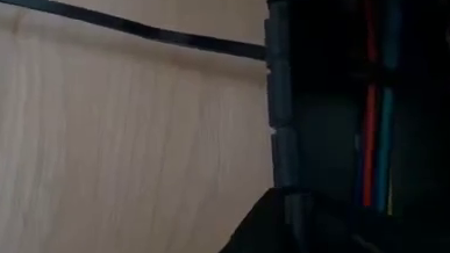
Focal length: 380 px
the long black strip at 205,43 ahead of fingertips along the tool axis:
0.04 metres
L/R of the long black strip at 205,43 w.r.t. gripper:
left
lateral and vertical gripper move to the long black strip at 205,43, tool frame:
0.03 metres to the left and 0.04 metres up
